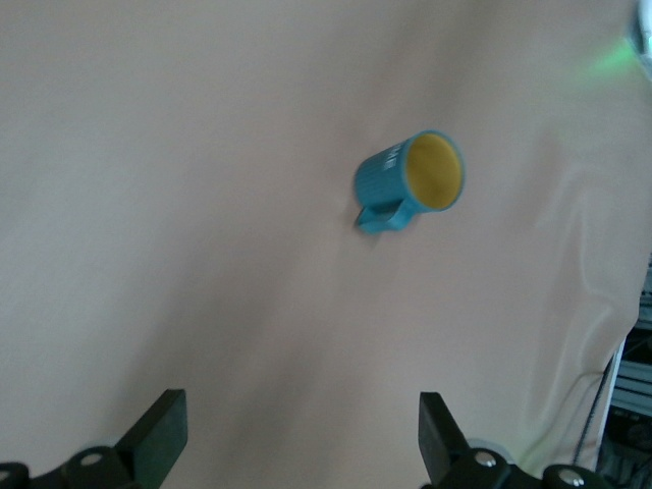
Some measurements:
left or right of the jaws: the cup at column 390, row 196 Right
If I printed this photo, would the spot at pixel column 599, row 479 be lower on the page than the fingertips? Yes
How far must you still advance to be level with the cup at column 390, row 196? Approximately 24.1 cm
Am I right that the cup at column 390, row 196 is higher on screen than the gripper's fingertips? Yes
